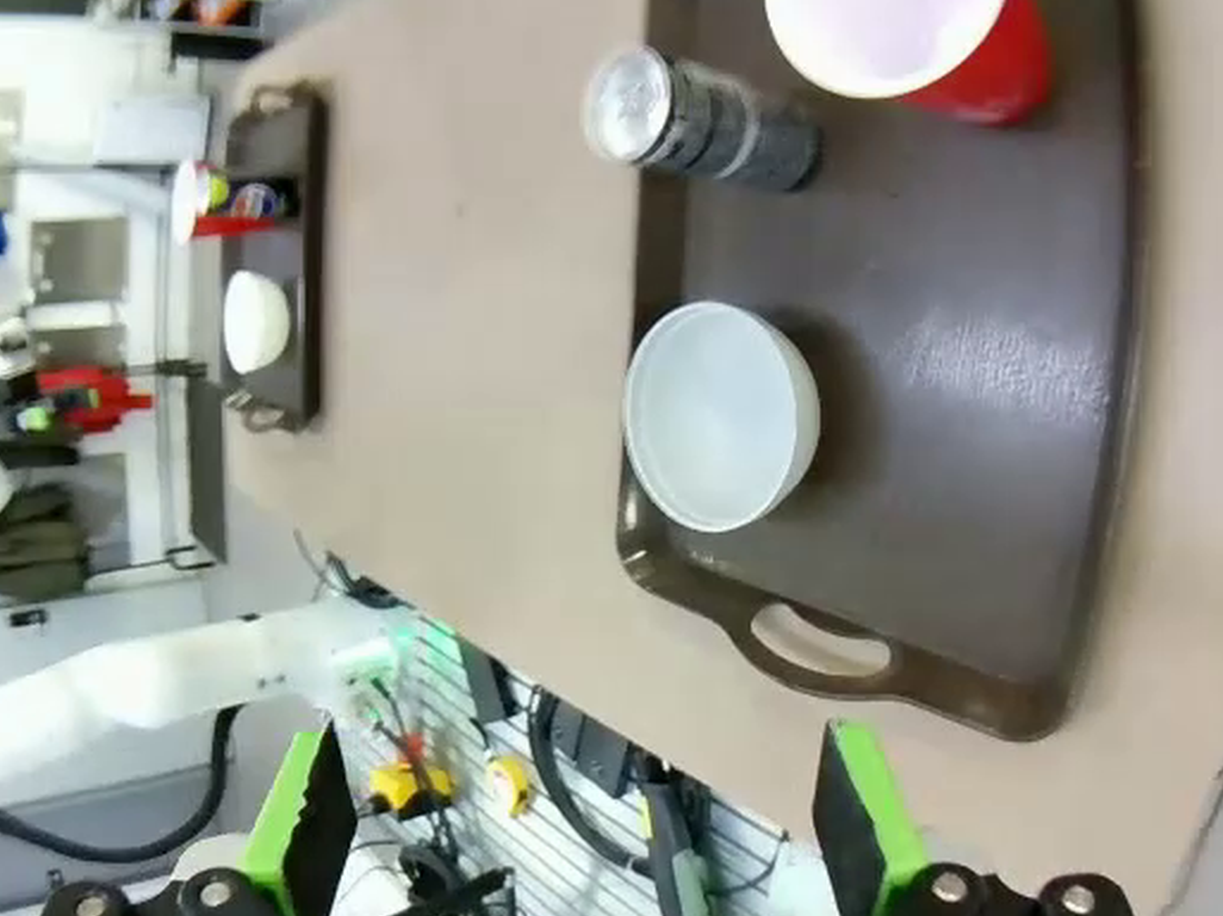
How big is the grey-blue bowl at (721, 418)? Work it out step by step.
Physical size ≈ 11.2 cm
Edge pixels: (721, 304), (721, 533)
Apparent size = 533 − 304 = 229 px
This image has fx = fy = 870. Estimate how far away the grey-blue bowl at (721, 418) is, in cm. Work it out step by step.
Distance = focal length × physical size ÷ apparent size = 870 × 11.2 ÷ 229 = 42.6 cm
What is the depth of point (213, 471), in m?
4.303
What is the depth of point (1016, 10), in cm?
24.6
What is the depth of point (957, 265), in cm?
35.5
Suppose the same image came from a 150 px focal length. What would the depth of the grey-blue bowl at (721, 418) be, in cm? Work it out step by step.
Distance = focal length × physical size ÷ apparent size = 150 × 11.2 ÷ 229 = 7.3 cm
